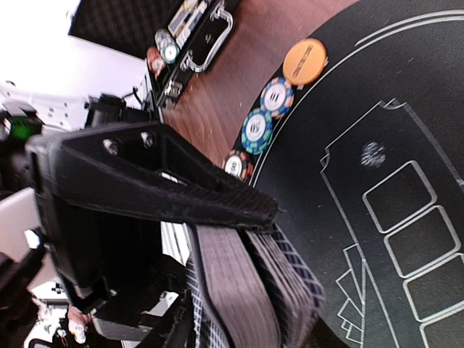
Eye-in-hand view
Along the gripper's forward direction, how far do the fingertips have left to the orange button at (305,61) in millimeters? Roughly 173mm
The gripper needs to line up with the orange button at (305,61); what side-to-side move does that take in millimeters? Right by 64mm
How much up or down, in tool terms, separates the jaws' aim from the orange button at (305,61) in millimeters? Up by 97mm
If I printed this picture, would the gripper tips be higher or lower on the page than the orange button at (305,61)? Lower
